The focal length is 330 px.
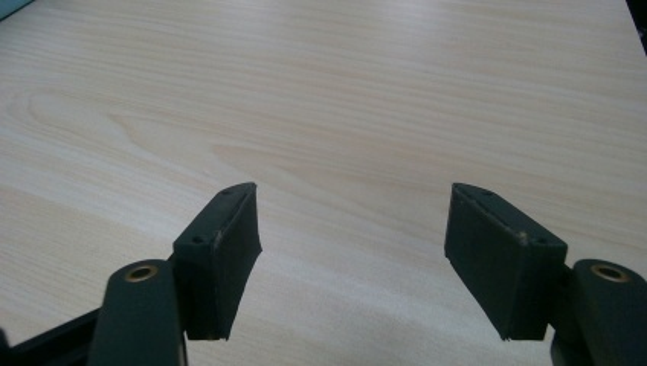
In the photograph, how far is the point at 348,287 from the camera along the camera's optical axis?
0.513 ft

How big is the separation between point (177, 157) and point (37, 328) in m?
0.11

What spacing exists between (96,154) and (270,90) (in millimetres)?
121

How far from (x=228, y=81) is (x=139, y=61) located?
82 mm

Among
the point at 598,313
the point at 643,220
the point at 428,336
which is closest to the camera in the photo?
the point at 598,313

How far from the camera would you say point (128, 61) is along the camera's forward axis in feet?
0.88

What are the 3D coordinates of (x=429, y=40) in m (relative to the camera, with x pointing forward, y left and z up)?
(0.272, -0.088, 0.118)

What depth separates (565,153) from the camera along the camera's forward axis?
0.20 meters

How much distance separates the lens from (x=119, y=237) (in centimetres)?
17.6

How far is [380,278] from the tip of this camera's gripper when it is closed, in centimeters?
6.3

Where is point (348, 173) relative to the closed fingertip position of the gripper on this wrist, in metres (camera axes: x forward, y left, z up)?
(0.083, -0.006, 0.012)

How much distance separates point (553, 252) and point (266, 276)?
125 mm

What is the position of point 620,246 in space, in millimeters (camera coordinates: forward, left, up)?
(164, -148, -32)

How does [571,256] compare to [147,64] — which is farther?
[147,64]

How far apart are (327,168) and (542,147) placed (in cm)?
13.3

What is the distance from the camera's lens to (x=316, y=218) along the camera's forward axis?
0.18m

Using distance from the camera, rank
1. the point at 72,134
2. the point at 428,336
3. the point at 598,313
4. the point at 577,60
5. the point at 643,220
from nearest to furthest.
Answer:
the point at 598,313, the point at 428,336, the point at 643,220, the point at 72,134, the point at 577,60

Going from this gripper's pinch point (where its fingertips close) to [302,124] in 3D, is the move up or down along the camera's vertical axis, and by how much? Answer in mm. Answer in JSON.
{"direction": "up", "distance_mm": 45}

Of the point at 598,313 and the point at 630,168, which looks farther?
the point at 630,168

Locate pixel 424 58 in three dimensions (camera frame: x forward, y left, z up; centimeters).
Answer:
(25.7, -7.9, 9.7)

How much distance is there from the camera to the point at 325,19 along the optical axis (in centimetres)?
29.5

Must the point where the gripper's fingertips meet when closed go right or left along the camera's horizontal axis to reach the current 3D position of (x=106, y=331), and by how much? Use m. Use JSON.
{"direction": "left", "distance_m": 0.044}

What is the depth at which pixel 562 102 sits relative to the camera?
0.23m

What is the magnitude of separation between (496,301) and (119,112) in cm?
25.3

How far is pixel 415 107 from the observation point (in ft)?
0.74

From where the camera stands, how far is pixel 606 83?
0.23 metres
